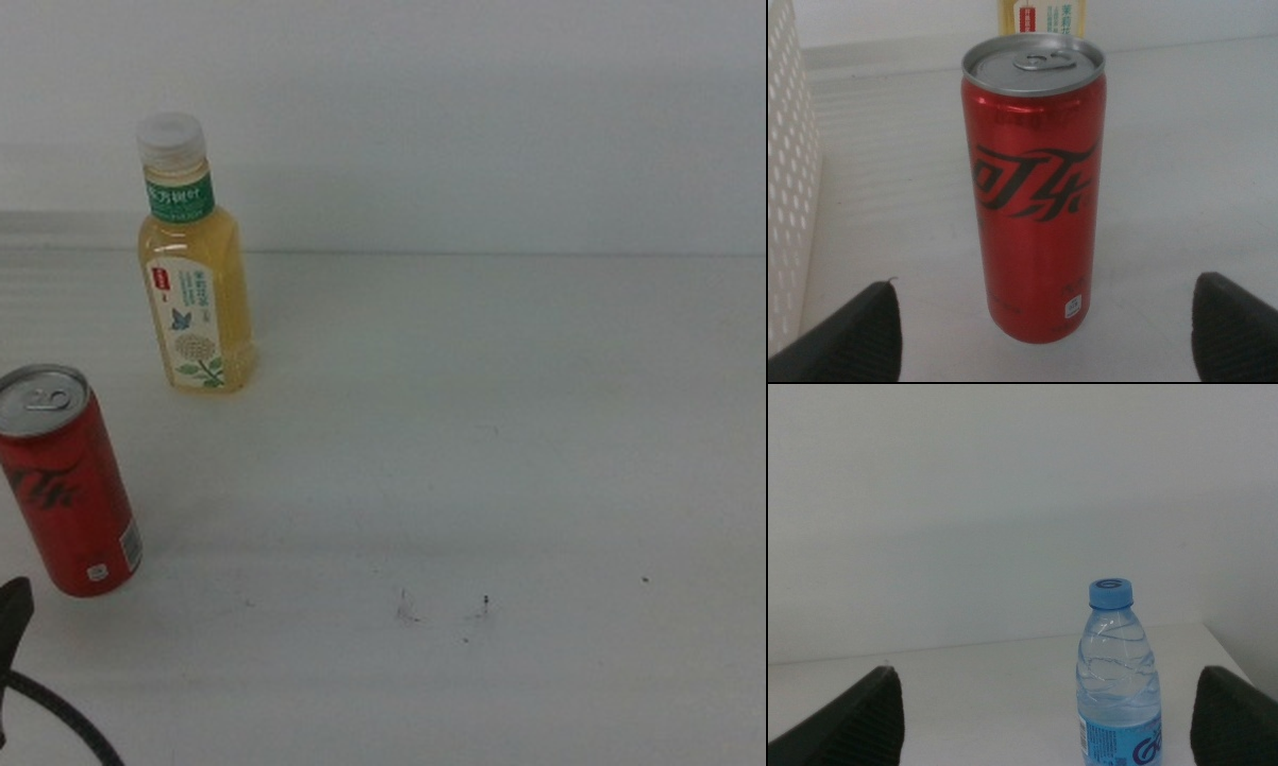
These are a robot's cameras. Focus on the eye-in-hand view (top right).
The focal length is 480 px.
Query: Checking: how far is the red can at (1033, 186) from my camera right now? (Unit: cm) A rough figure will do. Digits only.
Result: 19
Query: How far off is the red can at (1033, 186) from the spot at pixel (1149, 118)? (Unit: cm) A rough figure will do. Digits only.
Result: 28
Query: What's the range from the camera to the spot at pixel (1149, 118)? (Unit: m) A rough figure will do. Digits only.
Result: 0.43
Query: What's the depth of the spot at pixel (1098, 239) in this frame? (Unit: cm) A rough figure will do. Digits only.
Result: 31
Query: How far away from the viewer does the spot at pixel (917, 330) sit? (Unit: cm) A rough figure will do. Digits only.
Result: 27
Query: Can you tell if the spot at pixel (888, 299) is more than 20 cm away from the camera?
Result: Nope
